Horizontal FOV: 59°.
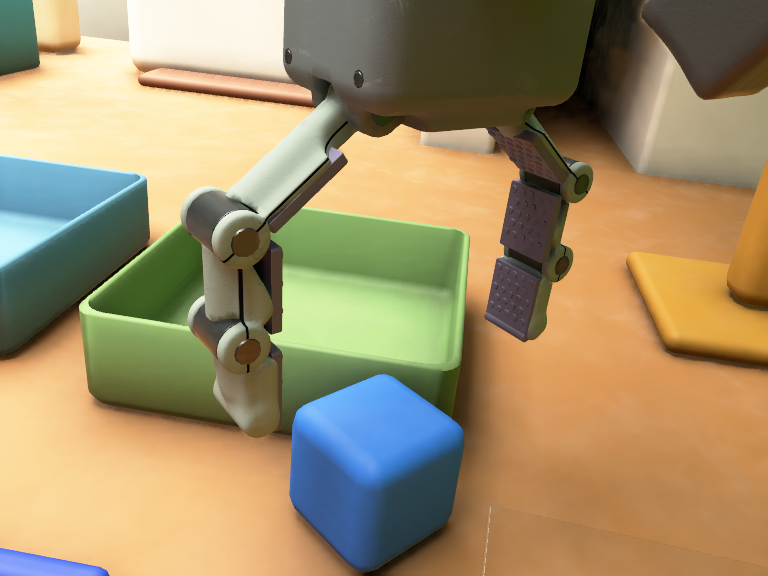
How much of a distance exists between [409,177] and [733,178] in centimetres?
39.0

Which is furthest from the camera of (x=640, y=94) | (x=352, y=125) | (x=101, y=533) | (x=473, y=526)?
(x=640, y=94)

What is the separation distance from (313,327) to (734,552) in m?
0.232

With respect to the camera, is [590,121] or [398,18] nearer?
[398,18]

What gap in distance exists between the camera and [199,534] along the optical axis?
25.2 centimetres

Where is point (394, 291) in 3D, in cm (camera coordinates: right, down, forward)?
(0.7, 0.2, 44.3)

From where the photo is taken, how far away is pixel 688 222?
0.648 m

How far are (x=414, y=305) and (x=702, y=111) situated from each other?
1.695ft

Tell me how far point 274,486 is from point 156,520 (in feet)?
0.154

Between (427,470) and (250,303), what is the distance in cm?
9.6

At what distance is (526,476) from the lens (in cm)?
29.9

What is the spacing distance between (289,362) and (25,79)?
0.856 metres

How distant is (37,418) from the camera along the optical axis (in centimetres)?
30.2

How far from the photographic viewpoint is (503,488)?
29.0 centimetres

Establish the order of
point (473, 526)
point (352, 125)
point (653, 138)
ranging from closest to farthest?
point (352, 125)
point (473, 526)
point (653, 138)

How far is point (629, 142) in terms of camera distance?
85.9cm

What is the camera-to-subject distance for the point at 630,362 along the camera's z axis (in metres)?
0.398

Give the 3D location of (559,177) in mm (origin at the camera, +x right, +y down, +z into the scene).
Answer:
(61, -39, 237)

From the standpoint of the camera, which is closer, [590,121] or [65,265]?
[65,265]

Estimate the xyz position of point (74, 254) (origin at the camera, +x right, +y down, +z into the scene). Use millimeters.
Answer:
(-175, -19, 382)

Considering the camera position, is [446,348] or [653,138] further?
[653,138]

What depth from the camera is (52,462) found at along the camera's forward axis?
278 millimetres

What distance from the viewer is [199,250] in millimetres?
425
